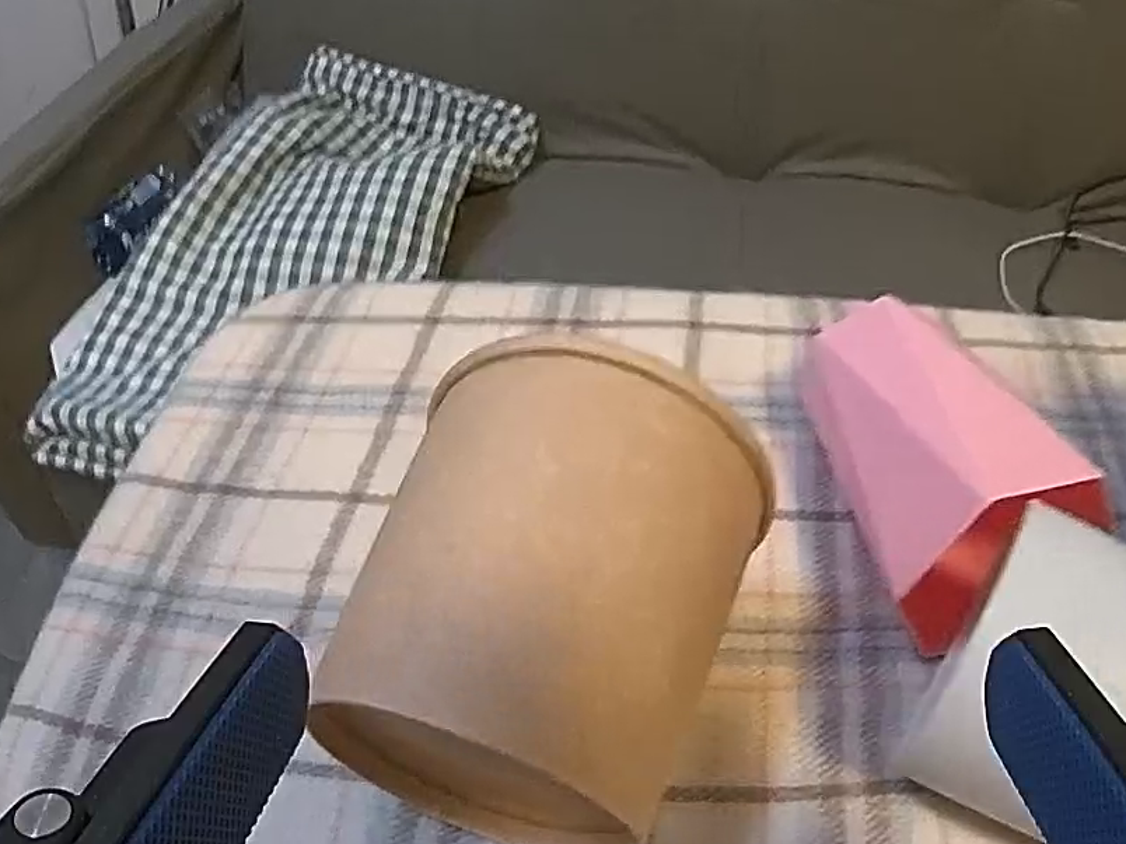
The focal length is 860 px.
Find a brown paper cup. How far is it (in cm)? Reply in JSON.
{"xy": [531, 624], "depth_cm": 14.4}
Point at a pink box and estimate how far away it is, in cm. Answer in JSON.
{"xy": [936, 454], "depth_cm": 20.3}
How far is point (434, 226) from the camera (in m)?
0.694
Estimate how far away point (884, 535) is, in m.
0.210
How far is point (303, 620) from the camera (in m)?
0.221
